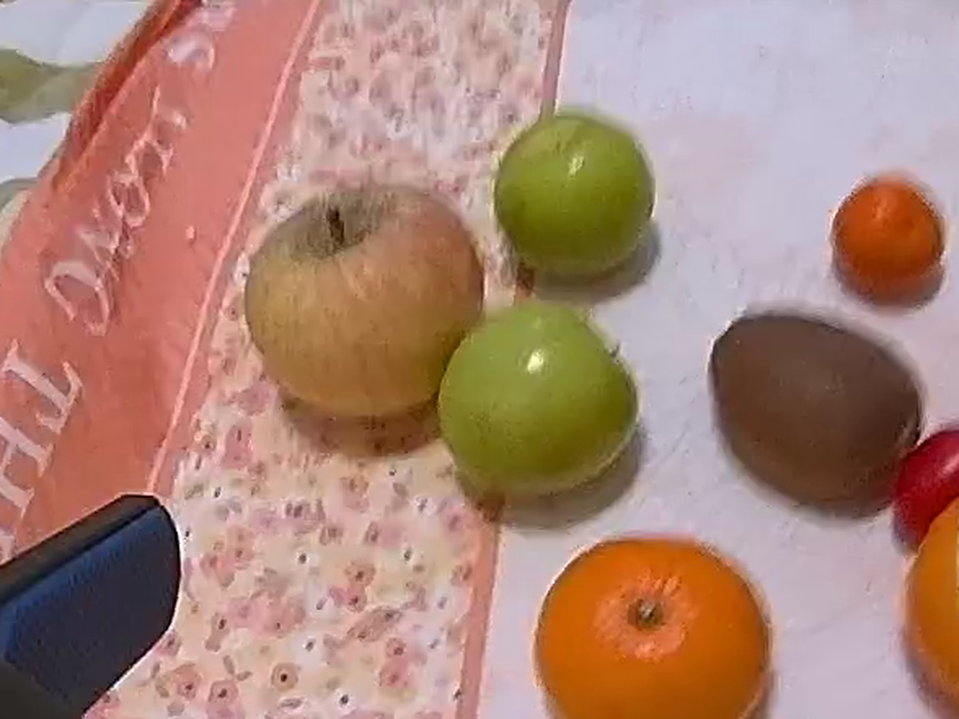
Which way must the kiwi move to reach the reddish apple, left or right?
left
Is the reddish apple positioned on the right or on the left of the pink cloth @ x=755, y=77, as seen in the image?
left
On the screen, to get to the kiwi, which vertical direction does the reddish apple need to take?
down
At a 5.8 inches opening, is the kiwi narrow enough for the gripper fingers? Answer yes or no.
yes
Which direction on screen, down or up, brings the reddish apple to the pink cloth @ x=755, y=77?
up
